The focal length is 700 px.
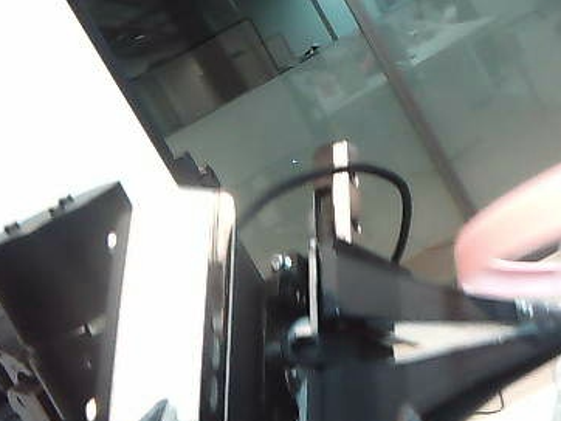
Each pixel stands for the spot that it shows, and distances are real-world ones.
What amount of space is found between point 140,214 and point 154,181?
88.9 cm

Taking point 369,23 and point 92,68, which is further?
point 369,23

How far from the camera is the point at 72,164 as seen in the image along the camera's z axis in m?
1.061

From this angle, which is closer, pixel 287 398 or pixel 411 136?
pixel 287 398

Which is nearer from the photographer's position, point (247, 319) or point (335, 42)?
point (247, 319)

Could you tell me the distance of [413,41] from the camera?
2785mm

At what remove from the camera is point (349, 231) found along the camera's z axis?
25.5cm

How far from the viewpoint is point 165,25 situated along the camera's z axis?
3.122 metres

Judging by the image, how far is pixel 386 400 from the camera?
21.5cm

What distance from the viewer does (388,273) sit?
9.07 inches

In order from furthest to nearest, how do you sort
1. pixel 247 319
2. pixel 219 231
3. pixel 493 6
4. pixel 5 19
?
1. pixel 493 6
2. pixel 5 19
3. pixel 247 319
4. pixel 219 231

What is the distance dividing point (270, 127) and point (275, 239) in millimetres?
455

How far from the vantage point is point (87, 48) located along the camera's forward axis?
103.7 centimetres

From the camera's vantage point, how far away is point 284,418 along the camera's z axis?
0.233 m

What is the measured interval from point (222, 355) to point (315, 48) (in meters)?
2.866

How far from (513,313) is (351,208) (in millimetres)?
75

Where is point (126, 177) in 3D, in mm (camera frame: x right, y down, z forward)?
(-225, -50, 1064)

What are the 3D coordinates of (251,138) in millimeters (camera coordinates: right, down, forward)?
(-118, -295, 2896)

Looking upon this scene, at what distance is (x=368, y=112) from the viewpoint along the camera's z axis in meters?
2.848

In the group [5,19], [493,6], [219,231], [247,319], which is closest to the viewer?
[219,231]

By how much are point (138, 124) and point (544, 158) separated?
221.4 cm

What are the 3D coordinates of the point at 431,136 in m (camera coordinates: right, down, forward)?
(0.615, -0.298, 2.821)

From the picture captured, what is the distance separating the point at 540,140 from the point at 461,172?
1.161 ft
